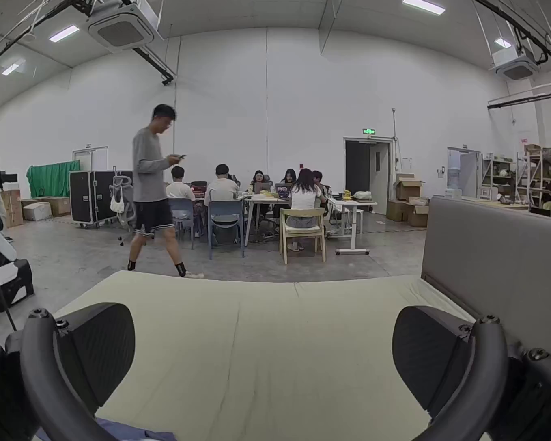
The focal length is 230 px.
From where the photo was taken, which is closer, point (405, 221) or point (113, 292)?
point (113, 292)

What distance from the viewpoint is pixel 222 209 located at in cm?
300.7

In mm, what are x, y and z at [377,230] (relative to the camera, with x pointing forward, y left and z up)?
(4828, -2270, -247)

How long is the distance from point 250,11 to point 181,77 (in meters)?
2.70

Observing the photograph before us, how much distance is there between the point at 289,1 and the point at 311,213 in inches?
208.18

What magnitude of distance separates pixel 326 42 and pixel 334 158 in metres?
3.50

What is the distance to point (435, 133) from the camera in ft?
19.07

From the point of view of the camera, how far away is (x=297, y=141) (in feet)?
19.01

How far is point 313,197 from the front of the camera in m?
2.90

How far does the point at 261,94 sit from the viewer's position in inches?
217.30

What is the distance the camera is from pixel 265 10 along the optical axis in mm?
4267

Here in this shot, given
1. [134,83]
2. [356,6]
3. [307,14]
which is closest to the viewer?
[356,6]

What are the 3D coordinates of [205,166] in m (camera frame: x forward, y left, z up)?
(5.848, 1.868, 1.415)

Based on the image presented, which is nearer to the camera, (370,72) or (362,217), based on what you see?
(362,217)

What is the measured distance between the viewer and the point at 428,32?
4.26m

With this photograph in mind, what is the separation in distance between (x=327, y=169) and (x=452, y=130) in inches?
186.19

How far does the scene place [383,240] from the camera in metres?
3.99

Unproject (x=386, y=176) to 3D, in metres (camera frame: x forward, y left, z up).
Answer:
(6.254, -3.292, 1.224)

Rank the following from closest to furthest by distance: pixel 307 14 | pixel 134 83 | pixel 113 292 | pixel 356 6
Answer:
pixel 113 292
pixel 356 6
pixel 307 14
pixel 134 83

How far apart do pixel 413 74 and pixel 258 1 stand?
5.08 m

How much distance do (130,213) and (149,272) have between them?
1.56 m

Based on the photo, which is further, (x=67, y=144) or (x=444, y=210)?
(x=67, y=144)

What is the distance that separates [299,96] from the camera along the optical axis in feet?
18.23
